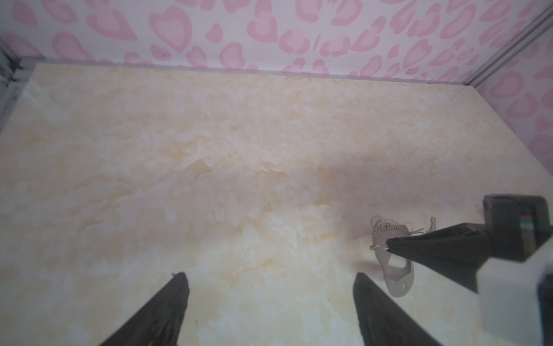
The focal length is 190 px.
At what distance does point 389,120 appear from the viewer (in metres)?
0.459

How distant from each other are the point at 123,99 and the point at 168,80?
8.6 centimetres

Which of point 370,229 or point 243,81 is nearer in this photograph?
point 370,229

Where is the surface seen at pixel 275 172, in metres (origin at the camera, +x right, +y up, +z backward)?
(0.011, 0.000, -0.333)

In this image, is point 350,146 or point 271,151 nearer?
point 271,151

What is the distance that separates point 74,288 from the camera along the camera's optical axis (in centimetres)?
21.5

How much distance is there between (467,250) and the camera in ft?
0.520

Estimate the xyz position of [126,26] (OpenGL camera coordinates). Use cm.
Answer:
(-25.9, 24.9, -35.3)

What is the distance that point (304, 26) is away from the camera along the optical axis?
1.357ft

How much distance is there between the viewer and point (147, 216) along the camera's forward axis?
0.263 meters

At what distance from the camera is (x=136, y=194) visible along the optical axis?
10.76 inches

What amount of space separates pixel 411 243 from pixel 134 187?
13.64 inches

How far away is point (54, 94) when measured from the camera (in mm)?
320

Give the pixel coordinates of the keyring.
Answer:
(395,278)

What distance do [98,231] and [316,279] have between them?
0.953ft

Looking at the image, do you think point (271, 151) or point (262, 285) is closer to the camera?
point (262, 285)

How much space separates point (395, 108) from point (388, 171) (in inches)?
7.74

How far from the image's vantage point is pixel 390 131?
443 mm
